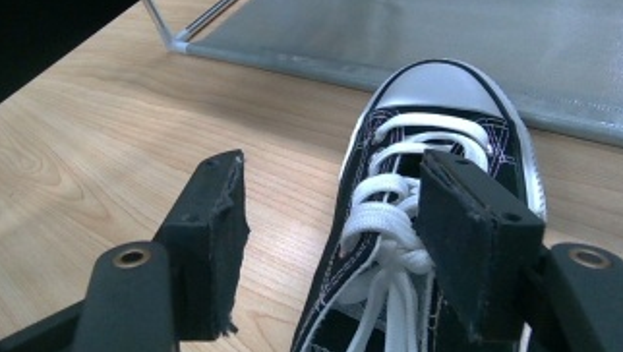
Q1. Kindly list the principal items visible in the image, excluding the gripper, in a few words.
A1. Black-and-white sneaker, grey framed panel, wood-grain surface.

Q2. The shoe near (x=440, y=120) or the spot at pixel (x=504, y=223), which one's closer?
A2. The spot at pixel (x=504, y=223)

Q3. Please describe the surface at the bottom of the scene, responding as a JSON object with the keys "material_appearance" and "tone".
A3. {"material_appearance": "wood grain", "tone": "light brown"}

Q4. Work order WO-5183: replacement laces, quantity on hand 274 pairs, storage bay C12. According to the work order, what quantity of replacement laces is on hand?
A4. 274 pairs

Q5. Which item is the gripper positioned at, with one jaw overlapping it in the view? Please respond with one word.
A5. Shoe

